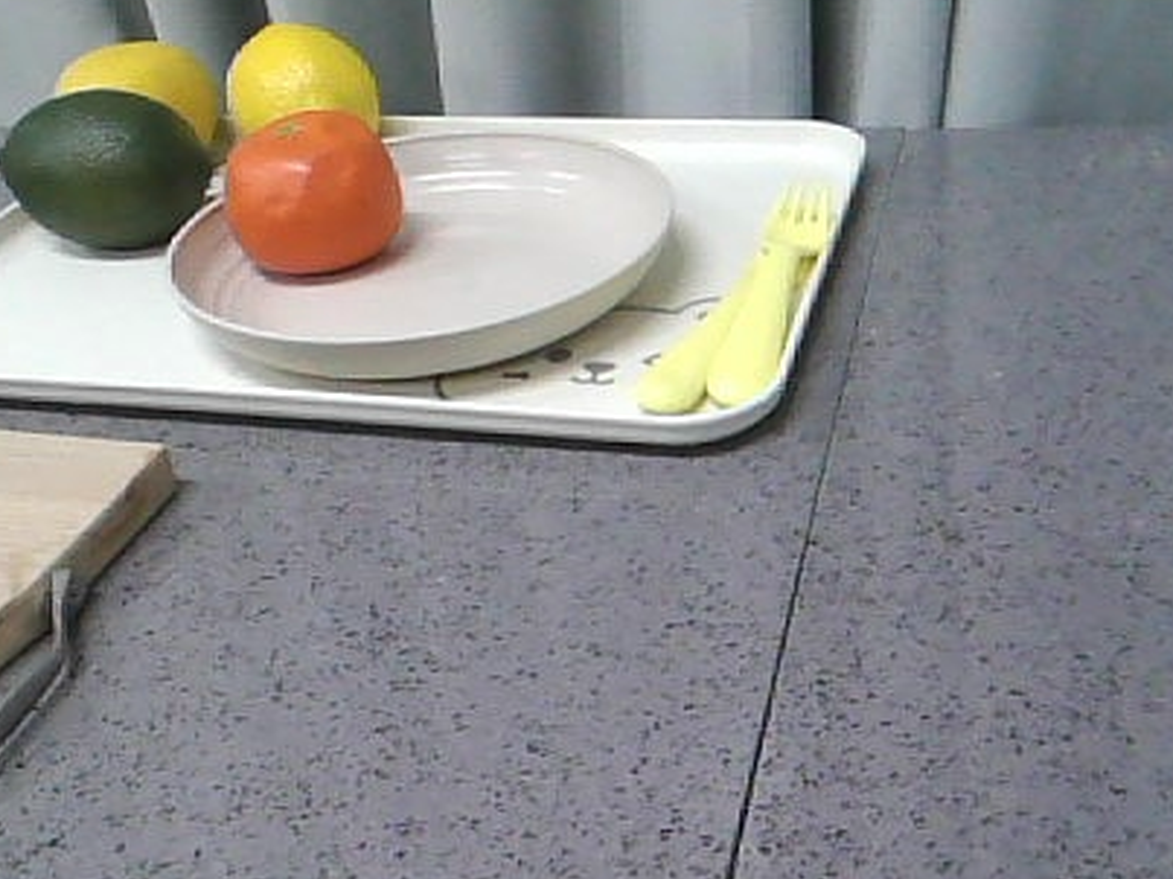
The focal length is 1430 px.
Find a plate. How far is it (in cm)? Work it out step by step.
Position in the image: (534, 231)
Edge pixels: (182, 304), (670, 207)
Size in the image = sqrt((670 - 182)**2 + (304 - 207)**2) = 498 px
True size ~ 19.5 cm
Distance from the camera = focal length * true size / size in the image = 1430 * 19.5 / 498 = 56.0 cm
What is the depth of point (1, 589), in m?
0.41
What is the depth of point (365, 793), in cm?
36.1
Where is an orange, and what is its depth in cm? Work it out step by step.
Position in the image: (312, 184)
Edge pixels: (225, 192), (400, 192)
Size in the image = 400 - 225 = 175 px
True size ~ 6.8 cm
Distance from the camera = focal length * true size / size in the image = 1430 * 6.8 / 175 = 55.6 cm
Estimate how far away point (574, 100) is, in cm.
74.8
